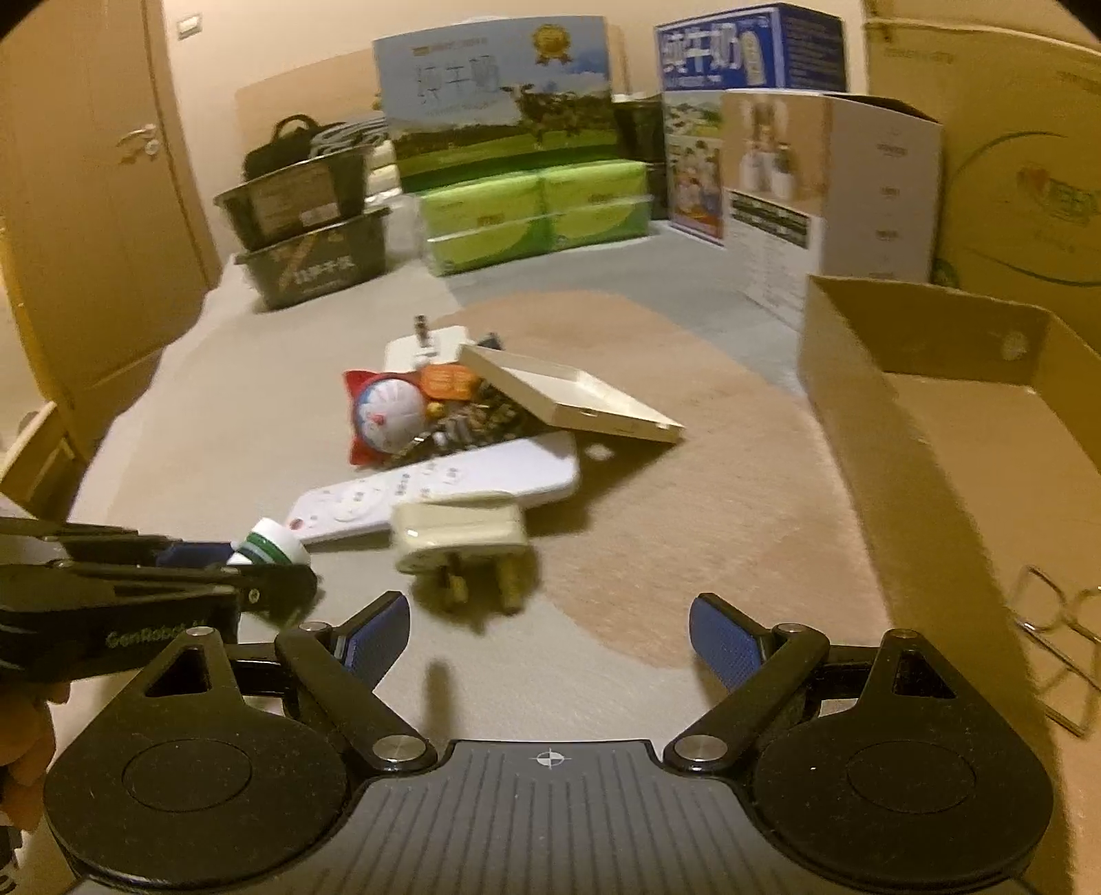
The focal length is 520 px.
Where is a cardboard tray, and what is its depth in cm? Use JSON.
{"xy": [510, 371], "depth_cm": 22.8}
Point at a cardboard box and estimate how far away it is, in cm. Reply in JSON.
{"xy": [720, 57], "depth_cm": 36.7}
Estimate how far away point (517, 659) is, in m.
0.17
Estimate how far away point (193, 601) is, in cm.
12.1
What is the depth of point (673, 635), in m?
0.17
